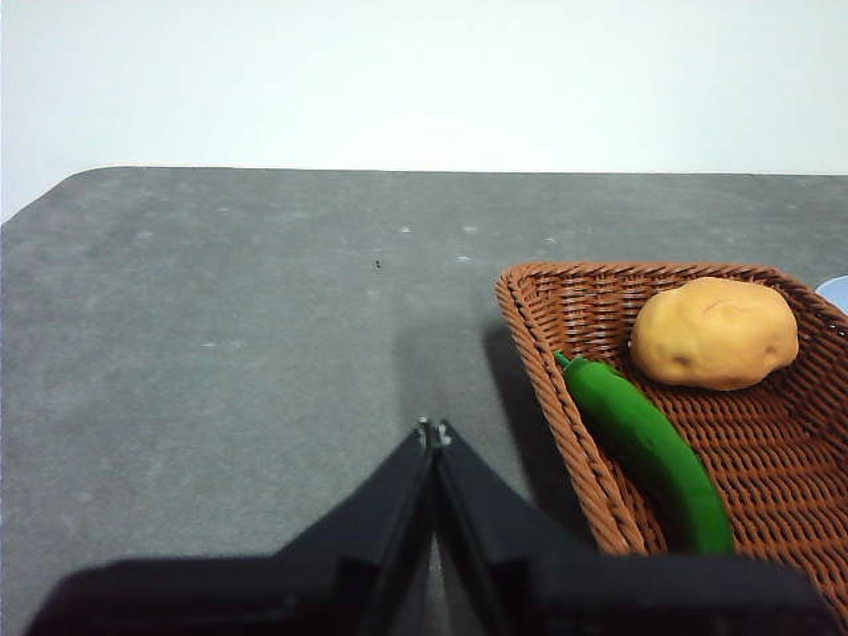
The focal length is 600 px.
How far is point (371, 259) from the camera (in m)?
0.525
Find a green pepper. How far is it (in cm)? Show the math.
Location: (649, 452)
Edges: (621, 467), (676, 431)
Size in pixels = √((676 − 621)² + (467 − 431)²) = 66 px
Physical size ≈ 3.2 cm
Depth = focal length × physical size / size in pixels = 600 × 3.2 / 66 = 29.1 cm
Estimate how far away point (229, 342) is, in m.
0.400
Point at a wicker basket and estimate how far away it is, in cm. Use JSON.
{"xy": [557, 384], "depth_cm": 26.9}
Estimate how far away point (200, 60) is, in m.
0.677
